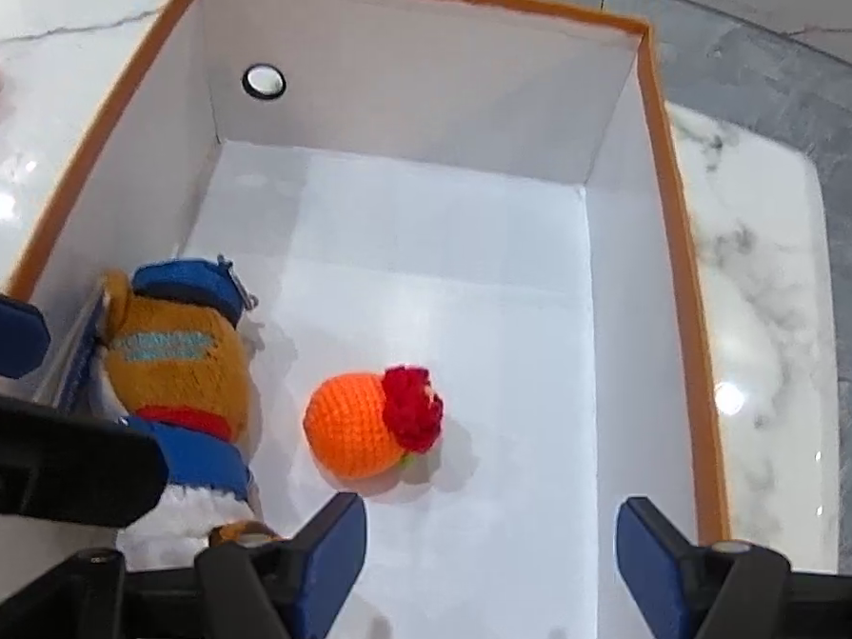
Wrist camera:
the crocheted orange ball near (366, 421) breadth: 2 inches
lens-to-crocheted orange ball near (366, 421) distance: 10 inches
